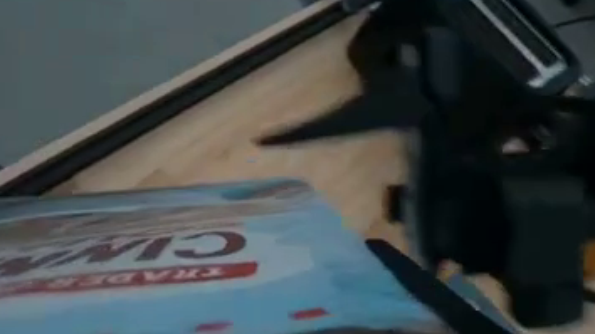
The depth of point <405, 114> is 0.263 m.
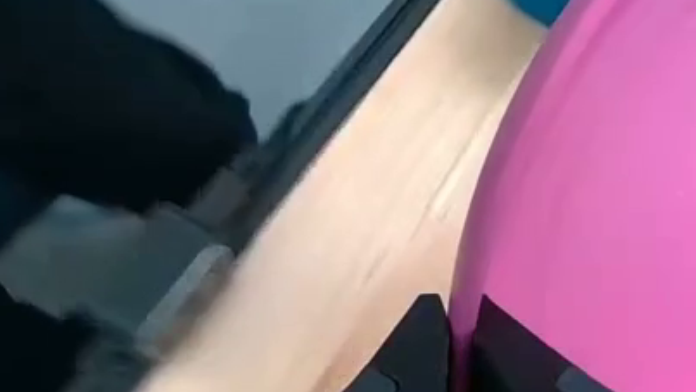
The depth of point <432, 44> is 0.283 m.
